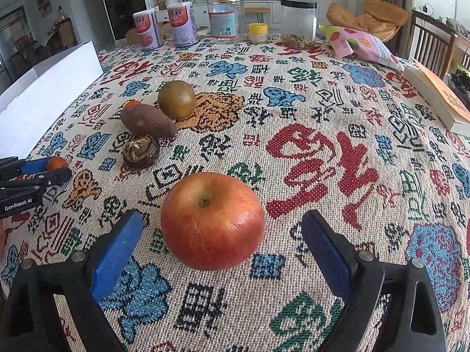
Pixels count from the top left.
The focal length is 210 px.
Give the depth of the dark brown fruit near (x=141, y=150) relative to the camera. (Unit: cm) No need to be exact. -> around 20cm
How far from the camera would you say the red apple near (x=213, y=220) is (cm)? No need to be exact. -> around 11cm
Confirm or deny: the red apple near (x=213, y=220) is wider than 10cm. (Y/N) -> N
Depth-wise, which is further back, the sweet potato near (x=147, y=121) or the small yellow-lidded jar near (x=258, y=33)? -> the small yellow-lidded jar
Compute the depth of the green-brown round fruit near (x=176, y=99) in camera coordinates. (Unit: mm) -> around 239mm
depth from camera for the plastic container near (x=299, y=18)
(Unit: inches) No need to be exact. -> around 15in
